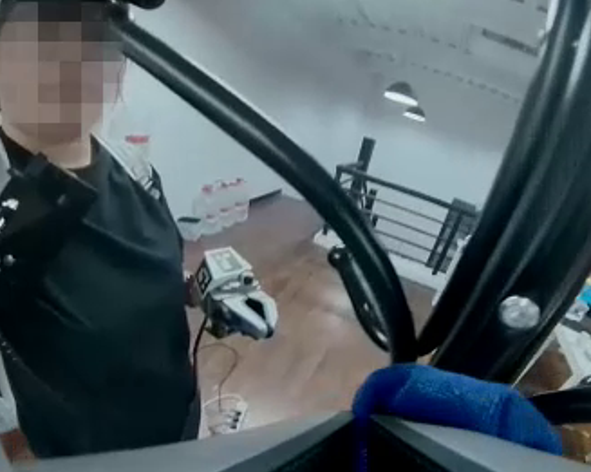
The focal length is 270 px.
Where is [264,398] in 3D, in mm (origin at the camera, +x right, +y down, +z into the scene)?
(-219, 940, 1457)

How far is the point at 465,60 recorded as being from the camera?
3293 mm

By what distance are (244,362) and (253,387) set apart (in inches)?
8.06

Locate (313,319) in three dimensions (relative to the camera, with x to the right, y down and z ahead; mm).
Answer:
(131, 666, 2130)

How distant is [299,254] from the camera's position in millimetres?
3070

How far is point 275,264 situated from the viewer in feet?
9.218

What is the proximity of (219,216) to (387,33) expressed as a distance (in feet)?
11.841

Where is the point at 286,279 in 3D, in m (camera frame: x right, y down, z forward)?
(-0.092, 0.408, 2.603)

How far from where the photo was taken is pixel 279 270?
8.950 ft

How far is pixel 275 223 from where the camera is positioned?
374.0cm

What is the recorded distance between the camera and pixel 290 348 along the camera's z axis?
1829mm

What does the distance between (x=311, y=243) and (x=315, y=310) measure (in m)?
1.252

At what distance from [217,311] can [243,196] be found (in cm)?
314.1

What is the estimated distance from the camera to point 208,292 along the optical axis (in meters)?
0.525

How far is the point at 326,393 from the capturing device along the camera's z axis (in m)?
1.509

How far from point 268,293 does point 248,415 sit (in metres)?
1.126

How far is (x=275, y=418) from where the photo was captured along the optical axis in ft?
4.410
